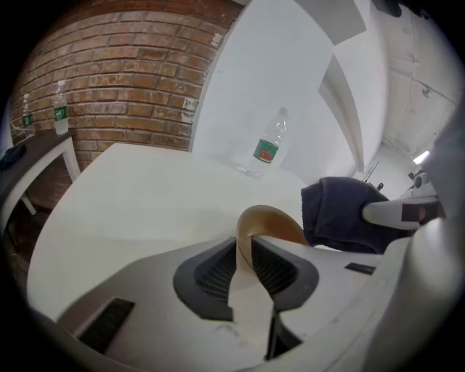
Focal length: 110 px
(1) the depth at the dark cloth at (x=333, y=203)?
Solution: approximately 4.1 in
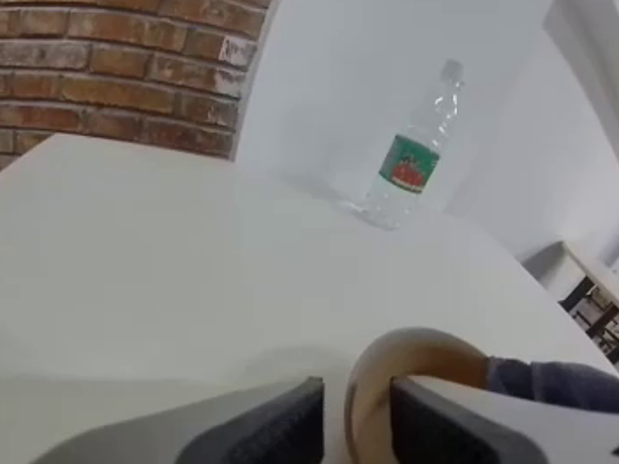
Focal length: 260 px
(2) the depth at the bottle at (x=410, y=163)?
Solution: approximately 11.8 in
